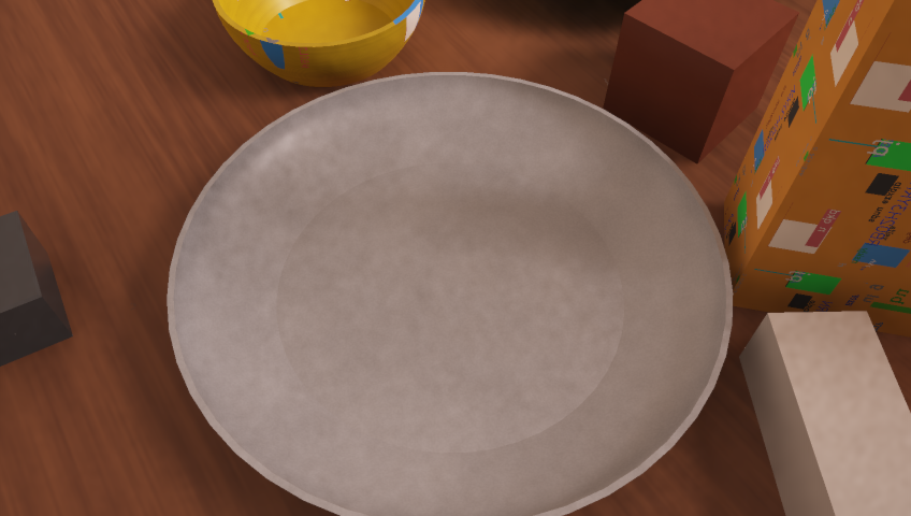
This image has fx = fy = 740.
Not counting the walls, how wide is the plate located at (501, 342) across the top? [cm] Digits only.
18.6
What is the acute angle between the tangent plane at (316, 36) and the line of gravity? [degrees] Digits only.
90
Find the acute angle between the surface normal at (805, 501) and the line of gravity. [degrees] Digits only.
90
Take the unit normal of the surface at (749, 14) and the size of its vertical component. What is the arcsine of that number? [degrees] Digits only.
90
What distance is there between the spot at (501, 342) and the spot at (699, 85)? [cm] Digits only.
13.0
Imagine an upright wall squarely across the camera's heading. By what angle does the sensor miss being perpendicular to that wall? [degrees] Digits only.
37
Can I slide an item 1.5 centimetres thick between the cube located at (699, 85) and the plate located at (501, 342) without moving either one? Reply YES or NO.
YES.
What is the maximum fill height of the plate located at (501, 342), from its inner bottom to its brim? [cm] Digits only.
2.2
